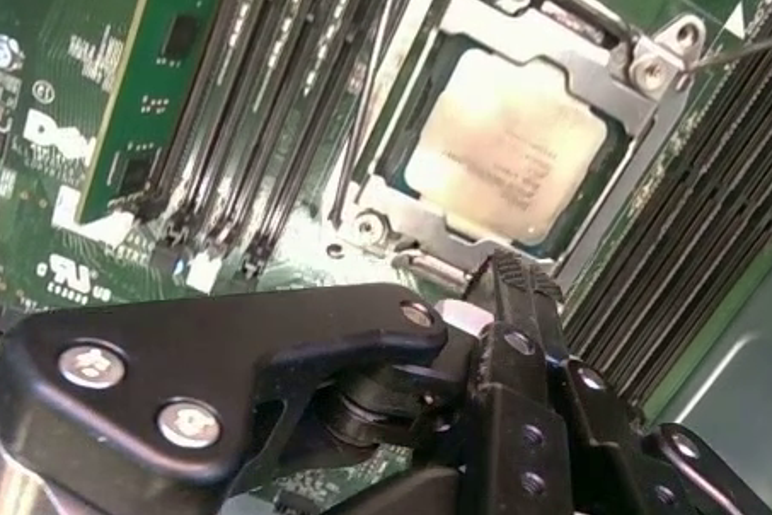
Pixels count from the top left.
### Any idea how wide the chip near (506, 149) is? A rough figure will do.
43 mm

